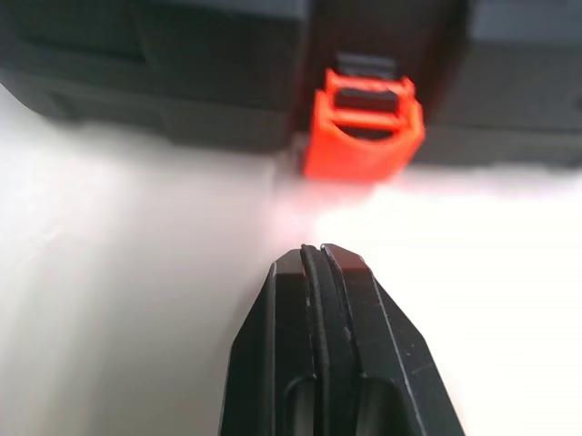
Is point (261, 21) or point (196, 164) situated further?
point (196, 164)

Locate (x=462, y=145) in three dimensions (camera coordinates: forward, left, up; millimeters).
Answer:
(103, -50, 21)

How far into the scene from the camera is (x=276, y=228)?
0.10 metres

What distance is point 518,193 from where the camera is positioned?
118mm

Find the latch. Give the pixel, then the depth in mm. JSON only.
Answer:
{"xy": [363, 128], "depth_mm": 89}

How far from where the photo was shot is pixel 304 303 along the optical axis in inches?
2.58

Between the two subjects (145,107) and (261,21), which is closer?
(261,21)

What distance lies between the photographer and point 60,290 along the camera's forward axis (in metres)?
0.09

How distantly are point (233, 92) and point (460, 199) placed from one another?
0.08 metres

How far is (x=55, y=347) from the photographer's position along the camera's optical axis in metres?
0.09

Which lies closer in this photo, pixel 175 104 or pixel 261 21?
pixel 261 21

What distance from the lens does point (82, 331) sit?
0.09m

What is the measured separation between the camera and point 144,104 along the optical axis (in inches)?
3.58

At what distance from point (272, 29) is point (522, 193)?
0.326 feet

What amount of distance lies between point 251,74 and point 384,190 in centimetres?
5.6

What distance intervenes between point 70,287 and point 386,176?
0.09 meters

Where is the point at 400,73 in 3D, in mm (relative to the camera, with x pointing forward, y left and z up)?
(86, -27, 35)

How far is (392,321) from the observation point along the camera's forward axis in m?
0.06
